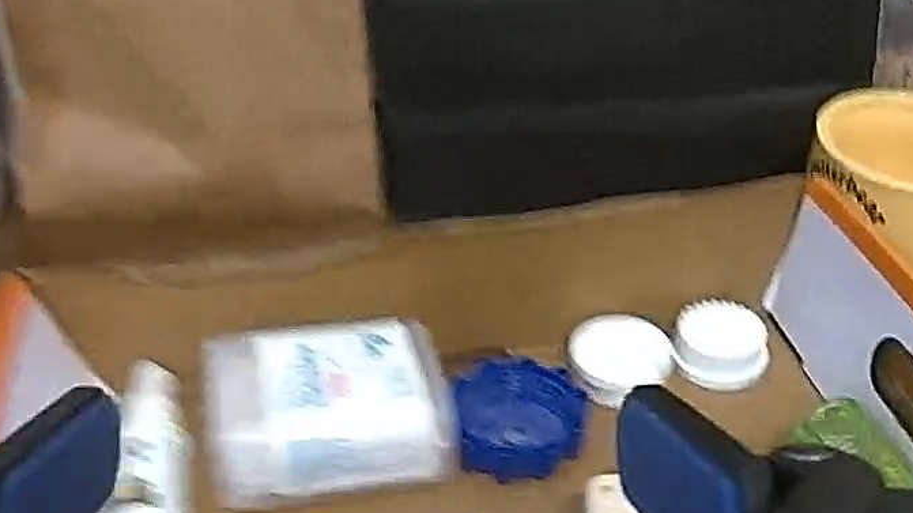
### If I crop a thin strip at a time from the right side, which of the small white bottle located at [153, 471] or the blue lid stays in the picture longer?
The small white bottle

### If the robot shifts sideways to the camera's right, does it go toward or away from the small white bottle located at [153, 471]?
Away from

### Suppose an object were set at the exact midpoint of the blue lid and the wrapped packet located at [329, 430]. Would it show up right of the blue lid in the image?
No

